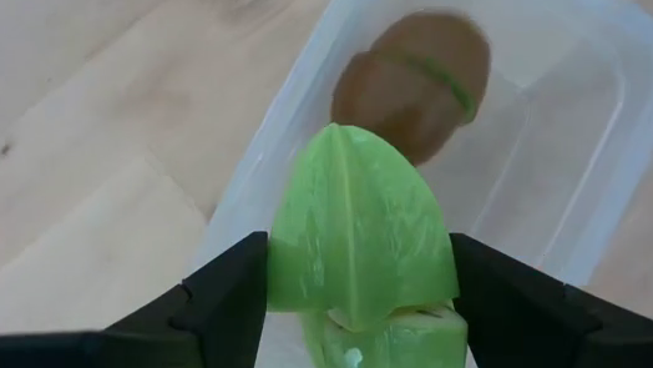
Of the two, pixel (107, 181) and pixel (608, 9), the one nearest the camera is pixel (608, 9).
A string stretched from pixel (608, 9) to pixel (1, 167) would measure 0.257 metres.
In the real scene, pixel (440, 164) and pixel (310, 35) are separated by 0.086 metres, point to point.
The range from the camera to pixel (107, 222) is 0.184 metres.
